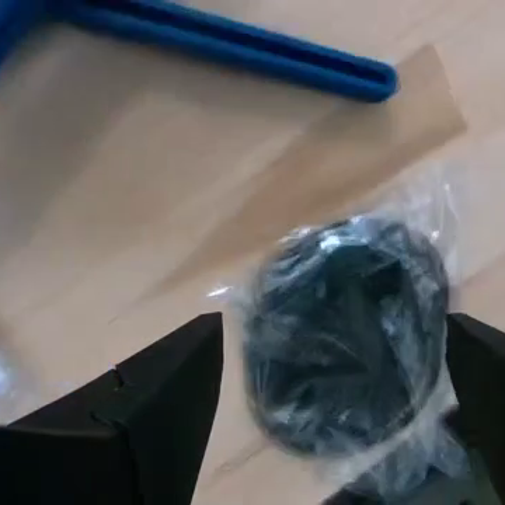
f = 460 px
In the photo, does the wrapped puff at (345, 337) lie right or left of the razor handle at (218, 51)? Answer: right
Answer up or down. In the frame, which way is the razor handle at (218, 51) from the wrapped puff at (345, 337)? Answer: up
